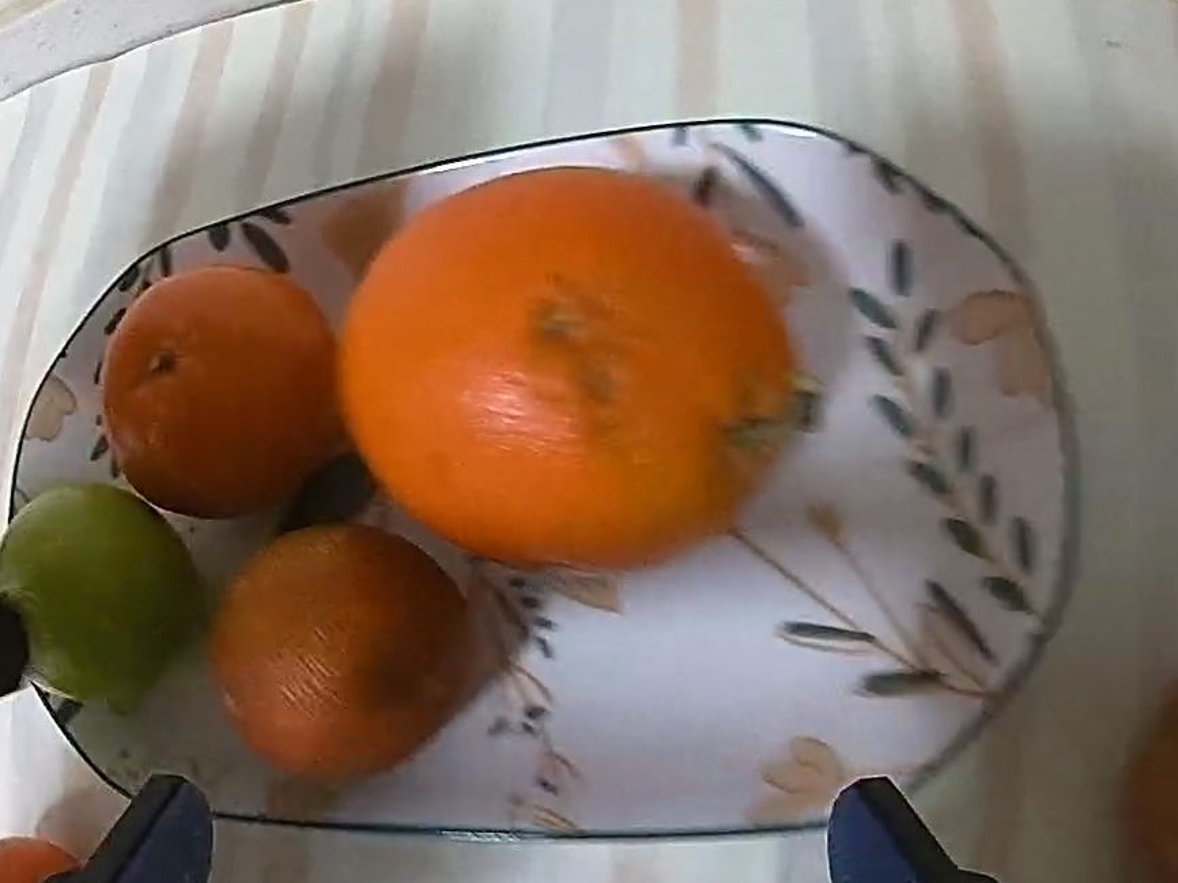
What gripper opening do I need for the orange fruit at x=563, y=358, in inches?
3.1 inches.
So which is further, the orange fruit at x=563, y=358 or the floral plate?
The floral plate.
